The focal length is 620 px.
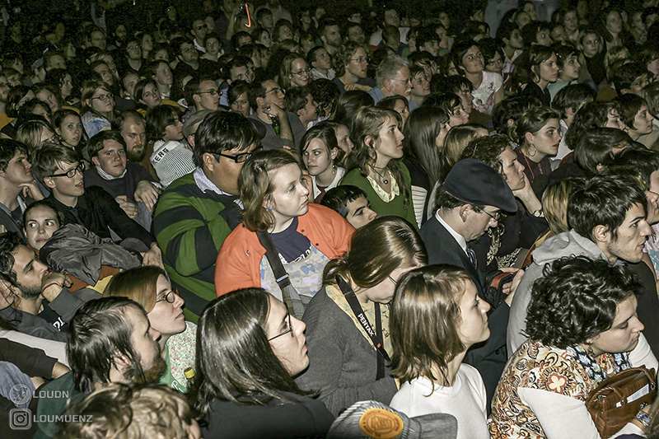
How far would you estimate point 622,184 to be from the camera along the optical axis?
3004 millimetres

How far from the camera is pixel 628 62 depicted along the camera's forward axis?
6699 mm

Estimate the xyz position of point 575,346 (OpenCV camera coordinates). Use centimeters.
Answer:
(92, 48, 231)

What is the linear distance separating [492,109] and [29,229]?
506cm

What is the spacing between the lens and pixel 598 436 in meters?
2.28

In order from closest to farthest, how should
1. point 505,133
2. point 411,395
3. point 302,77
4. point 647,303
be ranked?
point 411,395 < point 647,303 < point 505,133 < point 302,77

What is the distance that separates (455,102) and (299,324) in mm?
3615

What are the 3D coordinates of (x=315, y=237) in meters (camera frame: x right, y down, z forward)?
(-0.07, 0.09, 3.06)

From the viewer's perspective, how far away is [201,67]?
25.3 feet

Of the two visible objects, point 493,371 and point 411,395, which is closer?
point 411,395

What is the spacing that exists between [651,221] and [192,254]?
252cm

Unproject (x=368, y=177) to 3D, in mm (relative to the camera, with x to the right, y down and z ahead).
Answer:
(268, -288, 4223)

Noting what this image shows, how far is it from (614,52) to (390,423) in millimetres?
7024

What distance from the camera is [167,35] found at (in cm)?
1064

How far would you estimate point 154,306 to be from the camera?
2.80 m

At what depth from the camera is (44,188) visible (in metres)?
4.92

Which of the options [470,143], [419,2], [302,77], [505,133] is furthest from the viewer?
[419,2]

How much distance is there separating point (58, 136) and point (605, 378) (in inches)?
187

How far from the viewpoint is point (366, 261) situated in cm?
260

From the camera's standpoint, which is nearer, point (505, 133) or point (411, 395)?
point (411, 395)

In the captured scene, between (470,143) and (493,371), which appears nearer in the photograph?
(493,371)

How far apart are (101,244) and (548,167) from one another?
3395 mm

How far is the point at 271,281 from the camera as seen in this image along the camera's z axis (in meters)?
2.98
